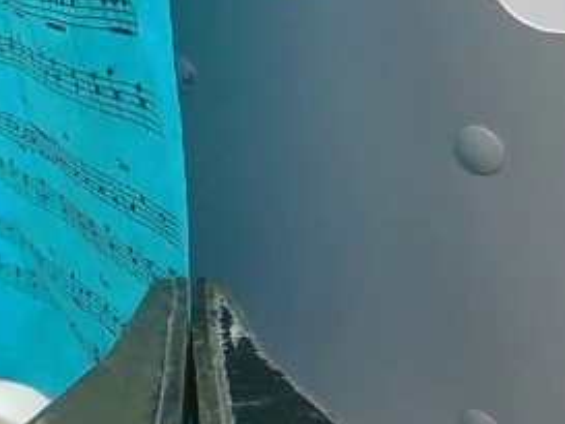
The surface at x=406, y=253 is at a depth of 191mm.
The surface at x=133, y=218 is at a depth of 179mm.
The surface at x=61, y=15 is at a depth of 174mm.
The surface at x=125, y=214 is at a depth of 181mm.
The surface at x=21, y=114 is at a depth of 206mm.
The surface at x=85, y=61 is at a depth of 173mm.
